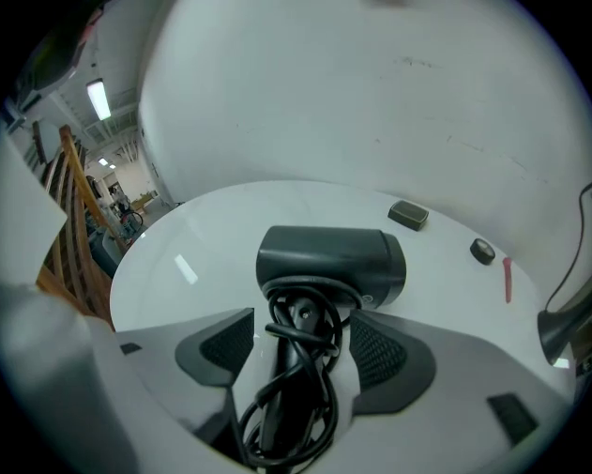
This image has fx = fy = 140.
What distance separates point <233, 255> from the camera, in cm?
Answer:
around 24.7 cm
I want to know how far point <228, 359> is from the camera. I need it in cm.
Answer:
around 6.6 cm
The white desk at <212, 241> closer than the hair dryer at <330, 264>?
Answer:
no
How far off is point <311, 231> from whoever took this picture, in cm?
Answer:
around 12.6 cm
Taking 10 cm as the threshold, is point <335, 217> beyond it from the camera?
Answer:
yes
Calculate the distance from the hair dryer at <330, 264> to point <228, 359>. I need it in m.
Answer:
around 0.099 m
